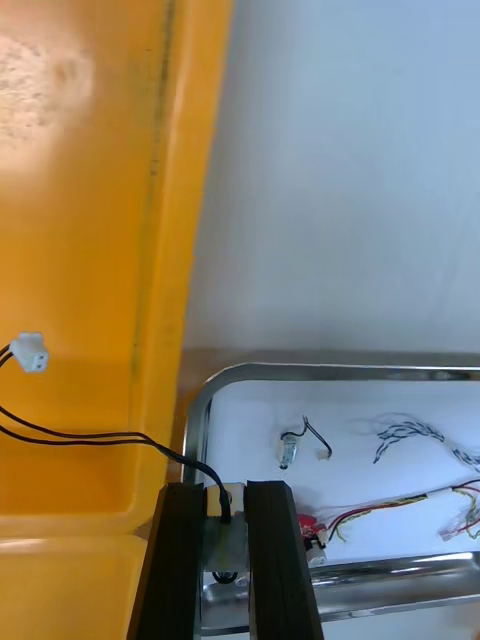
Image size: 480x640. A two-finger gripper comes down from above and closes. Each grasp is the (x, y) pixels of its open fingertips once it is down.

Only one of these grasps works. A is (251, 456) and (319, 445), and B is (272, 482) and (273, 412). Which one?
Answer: A

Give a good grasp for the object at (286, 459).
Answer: [[264, 449], [308, 444]]

